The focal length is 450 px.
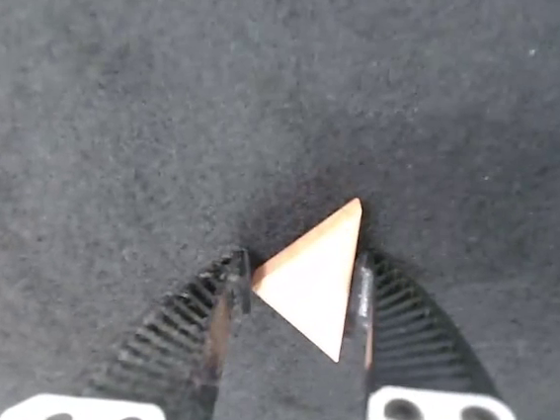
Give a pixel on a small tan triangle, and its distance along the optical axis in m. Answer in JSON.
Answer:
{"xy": [312, 283], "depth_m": 0.110}

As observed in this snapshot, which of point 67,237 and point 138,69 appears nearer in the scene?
point 138,69

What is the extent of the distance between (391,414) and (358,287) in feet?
0.128

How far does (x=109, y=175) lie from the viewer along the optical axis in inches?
4.20

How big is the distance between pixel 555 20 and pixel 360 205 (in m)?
0.053

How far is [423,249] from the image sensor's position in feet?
0.372

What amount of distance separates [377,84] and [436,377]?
0.059m

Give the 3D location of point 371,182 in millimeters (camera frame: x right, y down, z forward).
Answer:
(22, -6, 105)

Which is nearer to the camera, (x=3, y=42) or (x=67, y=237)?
(x=3, y=42)

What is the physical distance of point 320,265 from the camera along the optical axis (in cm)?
10.8

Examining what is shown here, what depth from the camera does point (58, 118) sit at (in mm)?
100

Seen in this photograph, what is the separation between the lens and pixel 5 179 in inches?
4.26

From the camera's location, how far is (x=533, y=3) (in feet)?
0.283

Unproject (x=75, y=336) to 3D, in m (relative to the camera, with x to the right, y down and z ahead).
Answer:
(-0.060, 0.037, 0.132)

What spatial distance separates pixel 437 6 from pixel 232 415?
0.423 ft

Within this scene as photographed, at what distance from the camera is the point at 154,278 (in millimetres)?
120

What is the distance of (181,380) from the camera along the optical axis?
8.2 cm
